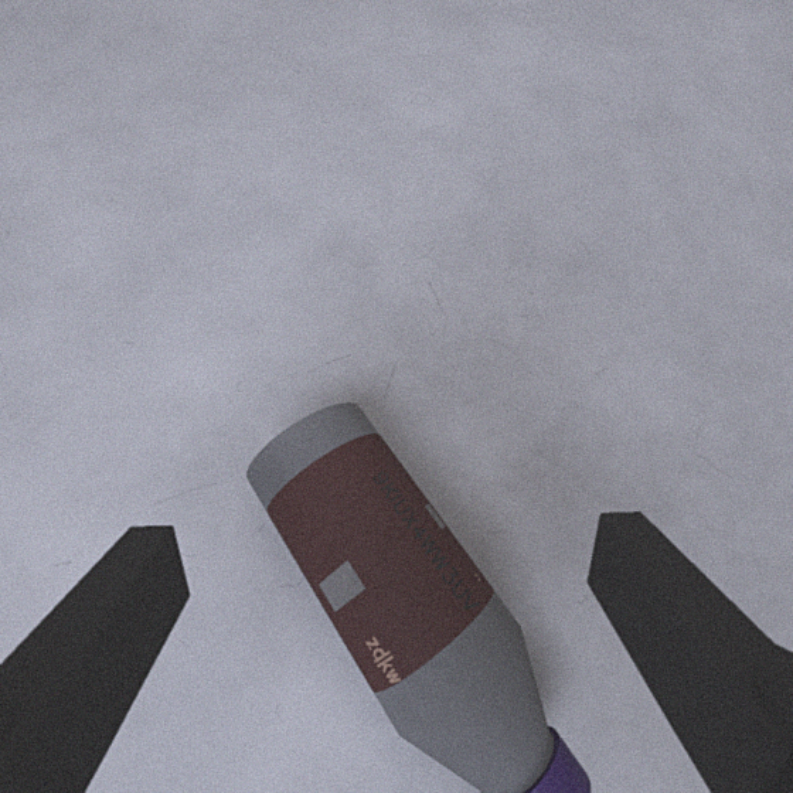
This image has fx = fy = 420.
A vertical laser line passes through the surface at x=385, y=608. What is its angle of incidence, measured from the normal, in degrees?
17 deg
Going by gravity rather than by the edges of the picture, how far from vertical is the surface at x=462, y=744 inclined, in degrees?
54 deg
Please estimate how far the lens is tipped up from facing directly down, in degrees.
22 deg
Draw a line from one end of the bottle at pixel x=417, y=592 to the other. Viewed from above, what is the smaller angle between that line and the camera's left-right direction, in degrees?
54 deg
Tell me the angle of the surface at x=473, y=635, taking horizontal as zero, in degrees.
22 deg
